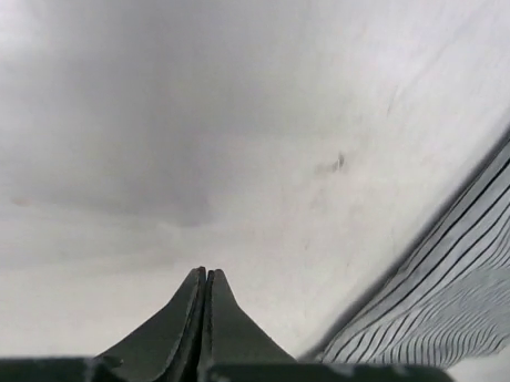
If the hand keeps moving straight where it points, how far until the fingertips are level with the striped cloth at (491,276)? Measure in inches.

Roughly 2.4 in.

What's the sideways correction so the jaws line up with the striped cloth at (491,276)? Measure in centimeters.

Best guess: 16.3 cm to the right.

